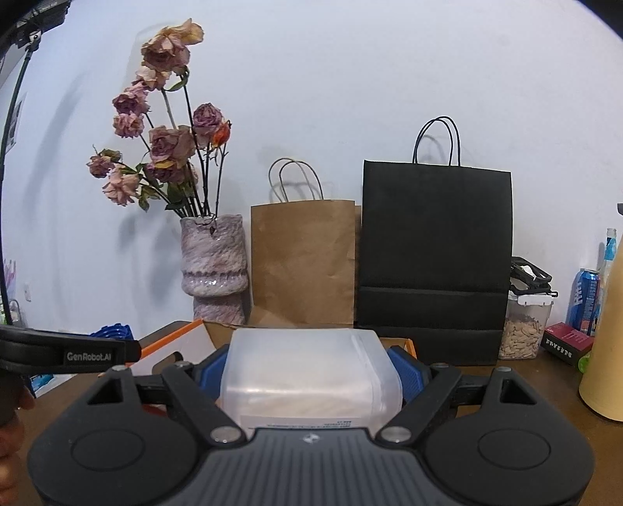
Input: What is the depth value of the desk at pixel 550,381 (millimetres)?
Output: 330
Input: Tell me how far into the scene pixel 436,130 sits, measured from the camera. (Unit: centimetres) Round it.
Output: 47
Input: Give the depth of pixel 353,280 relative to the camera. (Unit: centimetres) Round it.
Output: 50
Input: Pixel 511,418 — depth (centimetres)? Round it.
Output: 5
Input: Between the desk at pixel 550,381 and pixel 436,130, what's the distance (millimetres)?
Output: 503
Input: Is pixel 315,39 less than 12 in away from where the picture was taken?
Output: No.
